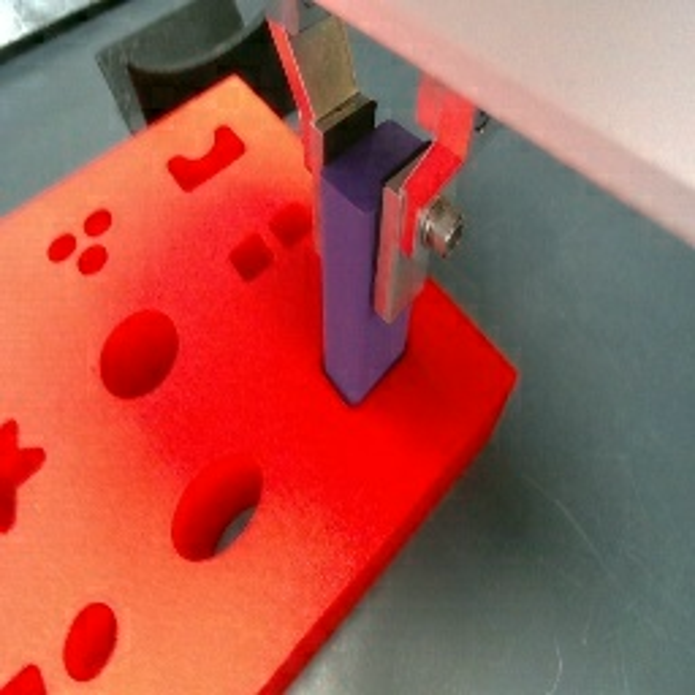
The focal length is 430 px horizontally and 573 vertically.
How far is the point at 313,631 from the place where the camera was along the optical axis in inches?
5.83

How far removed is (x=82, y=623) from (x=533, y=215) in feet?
0.96

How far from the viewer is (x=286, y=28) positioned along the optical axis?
0.357 ft

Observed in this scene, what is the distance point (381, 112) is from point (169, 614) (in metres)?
0.30

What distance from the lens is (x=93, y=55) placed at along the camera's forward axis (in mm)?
390

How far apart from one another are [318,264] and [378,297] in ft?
0.26

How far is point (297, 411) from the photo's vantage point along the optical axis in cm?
17.7

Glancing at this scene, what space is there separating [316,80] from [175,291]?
117 mm

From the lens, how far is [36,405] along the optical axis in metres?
0.18

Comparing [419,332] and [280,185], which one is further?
[280,185]

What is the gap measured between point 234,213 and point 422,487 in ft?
0.47

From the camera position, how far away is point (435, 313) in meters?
0.19

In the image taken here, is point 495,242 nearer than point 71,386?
No

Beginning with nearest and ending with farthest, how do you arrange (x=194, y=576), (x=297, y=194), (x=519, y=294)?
(x=194, y=576) < (x=297, y=194) < (x=519, y=294)

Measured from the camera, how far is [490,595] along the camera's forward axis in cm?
19.0

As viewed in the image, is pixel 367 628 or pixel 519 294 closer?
pixel 367 628

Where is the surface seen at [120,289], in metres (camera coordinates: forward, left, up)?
(0.208, 0.107, 0.023)

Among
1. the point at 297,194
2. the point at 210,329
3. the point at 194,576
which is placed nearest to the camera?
the point at 194,576

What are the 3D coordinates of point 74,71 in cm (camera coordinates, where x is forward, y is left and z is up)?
(38.0, 23.9, 18.9)

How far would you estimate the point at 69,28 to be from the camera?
1.344 feet

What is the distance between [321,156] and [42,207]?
19.1cm

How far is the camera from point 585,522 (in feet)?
0.66

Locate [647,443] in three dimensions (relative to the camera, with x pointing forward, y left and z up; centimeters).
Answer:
(21.5, -15.8, -3.6)
